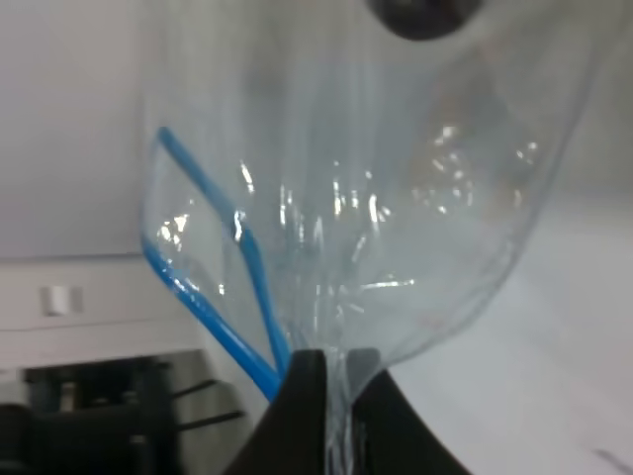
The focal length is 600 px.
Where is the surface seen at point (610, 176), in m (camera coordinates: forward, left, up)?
(0.130, -0.062, 0.013)

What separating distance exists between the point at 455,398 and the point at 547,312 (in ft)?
0.21

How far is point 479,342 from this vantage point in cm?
17.3

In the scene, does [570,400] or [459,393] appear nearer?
[459,393]

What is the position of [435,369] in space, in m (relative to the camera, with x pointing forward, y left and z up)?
(0.104, -0.020, -0.023)

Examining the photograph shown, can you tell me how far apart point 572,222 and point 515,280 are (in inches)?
0.98

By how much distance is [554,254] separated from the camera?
0.14m

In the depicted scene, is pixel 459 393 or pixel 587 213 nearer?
pixel 459 393

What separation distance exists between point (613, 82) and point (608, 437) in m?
0.08

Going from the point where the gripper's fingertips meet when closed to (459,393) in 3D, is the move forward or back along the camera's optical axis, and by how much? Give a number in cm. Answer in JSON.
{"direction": "back", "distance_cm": 2.4}

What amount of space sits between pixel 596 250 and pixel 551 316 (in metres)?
0.02

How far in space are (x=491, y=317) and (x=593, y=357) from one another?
0.115 feet

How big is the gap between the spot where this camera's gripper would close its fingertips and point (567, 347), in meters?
0.06

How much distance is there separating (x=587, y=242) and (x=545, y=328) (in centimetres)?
2.5

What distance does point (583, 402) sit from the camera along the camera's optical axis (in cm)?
14.1

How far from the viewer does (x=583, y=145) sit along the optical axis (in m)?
0.14

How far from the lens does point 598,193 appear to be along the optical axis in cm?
13.3

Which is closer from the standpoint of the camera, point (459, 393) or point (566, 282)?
point (459, 393)

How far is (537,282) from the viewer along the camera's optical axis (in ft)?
0.50

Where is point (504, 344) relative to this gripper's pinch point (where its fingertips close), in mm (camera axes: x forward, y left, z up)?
(43, -48, 1)

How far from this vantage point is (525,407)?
15.7 centimetres

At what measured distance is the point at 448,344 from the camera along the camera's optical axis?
186 mm

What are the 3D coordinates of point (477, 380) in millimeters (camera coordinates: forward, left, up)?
(173, -45, -41)

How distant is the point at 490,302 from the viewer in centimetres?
17.1
